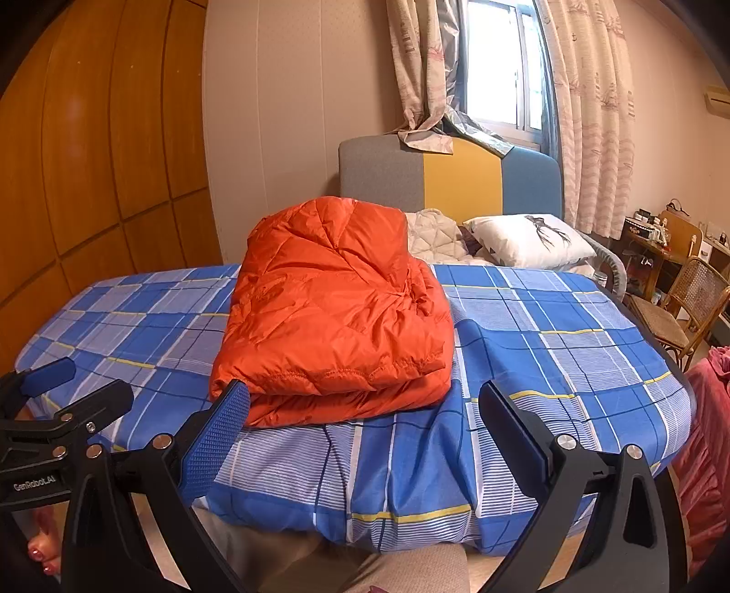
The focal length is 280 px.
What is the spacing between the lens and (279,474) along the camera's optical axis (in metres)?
0.24

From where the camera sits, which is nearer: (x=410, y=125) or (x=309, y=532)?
(x=309, y=532)

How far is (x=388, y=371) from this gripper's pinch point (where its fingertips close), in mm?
129

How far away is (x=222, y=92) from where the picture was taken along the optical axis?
118.4 cm

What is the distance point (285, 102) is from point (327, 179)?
0.55 metres

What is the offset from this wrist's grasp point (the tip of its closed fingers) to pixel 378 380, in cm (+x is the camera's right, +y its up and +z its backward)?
(1.1, -3.3, -12.4)

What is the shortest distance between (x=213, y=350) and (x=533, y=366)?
51.9cm

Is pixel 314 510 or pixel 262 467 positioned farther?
pixel 262 467

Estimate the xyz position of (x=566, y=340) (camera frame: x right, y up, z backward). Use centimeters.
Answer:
(38.1, -6.8, -42.7)

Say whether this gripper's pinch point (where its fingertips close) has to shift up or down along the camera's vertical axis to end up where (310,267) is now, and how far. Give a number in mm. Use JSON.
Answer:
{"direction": "up", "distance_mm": 82}

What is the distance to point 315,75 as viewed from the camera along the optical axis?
1.13 metres

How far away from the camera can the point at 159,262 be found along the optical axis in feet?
3.77

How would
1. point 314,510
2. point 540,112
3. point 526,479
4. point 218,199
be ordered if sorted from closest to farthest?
point 526,479 < point 314,510 < point 540,112 < point 218,199

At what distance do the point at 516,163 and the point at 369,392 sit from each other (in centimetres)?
135.1

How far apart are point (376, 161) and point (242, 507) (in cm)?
129.3

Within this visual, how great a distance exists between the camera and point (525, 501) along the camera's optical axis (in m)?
0.19

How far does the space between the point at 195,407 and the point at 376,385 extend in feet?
0.83

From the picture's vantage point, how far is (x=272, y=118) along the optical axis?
4.252 feet

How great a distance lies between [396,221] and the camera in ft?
1.16

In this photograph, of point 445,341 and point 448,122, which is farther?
point 448,122

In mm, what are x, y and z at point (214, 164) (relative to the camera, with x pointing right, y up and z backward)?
(-986, 921, -1468)

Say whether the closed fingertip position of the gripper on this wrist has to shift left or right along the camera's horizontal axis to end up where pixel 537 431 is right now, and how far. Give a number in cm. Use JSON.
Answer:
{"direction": "right", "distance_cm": 5.4}

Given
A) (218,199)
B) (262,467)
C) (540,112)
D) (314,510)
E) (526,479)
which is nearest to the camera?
(526,479)

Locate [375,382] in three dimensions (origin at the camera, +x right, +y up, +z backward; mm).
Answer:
(9, -72, -253)

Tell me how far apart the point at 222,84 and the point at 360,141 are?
1041 millimetres

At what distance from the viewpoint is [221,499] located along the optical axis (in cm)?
22.2

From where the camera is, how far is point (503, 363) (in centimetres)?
36.3
